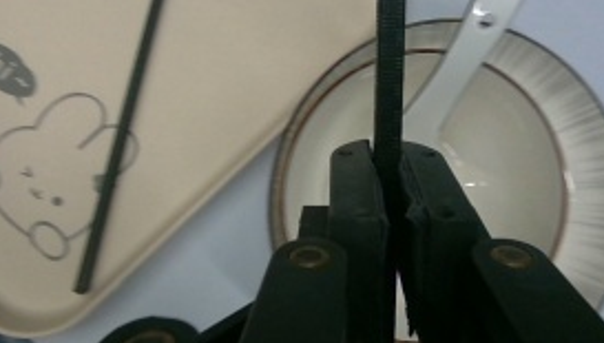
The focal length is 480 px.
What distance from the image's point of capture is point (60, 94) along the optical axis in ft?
0.81

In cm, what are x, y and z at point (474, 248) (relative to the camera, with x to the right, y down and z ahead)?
(2.6, 1.2, 7.1)

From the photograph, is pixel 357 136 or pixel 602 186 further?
pixel 602 186

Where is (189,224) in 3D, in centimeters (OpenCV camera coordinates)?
(-5.7, 2.7, 25.3)

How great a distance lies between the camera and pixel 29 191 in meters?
0.25

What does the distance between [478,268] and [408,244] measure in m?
0.02

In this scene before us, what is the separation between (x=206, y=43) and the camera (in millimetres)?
248

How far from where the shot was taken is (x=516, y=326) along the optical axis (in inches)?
2.18

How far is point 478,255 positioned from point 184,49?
21.1 cm

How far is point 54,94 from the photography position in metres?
0.25

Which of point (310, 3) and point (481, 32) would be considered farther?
point (310, 3)

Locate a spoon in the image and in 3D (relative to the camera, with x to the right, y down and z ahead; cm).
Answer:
(467, 43), at (6.2, -4.8, 17.3)

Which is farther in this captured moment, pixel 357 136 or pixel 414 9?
pixel 414 9

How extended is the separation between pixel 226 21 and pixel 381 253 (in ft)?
0.65

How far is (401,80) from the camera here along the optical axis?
0.09m

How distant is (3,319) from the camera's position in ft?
0.80

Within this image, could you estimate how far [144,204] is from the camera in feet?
0.82

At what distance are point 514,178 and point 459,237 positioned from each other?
6.10 inches
